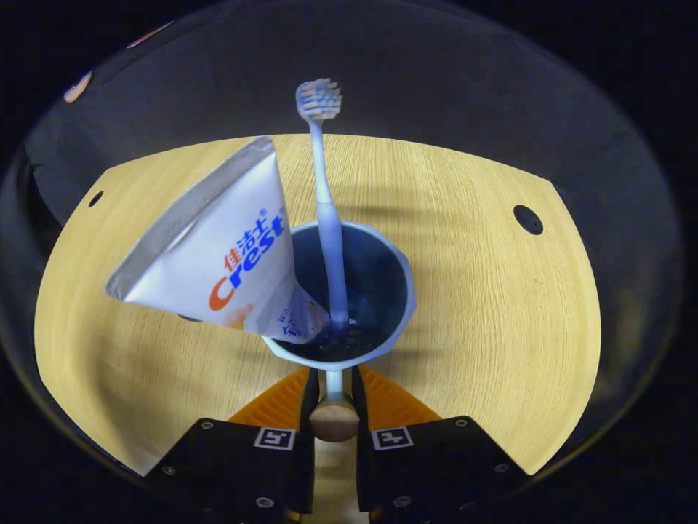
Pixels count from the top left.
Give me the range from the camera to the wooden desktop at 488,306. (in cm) 19.7 cm
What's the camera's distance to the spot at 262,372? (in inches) 6.4 in
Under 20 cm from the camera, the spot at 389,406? yes
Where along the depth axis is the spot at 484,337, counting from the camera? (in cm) 18.2 cm
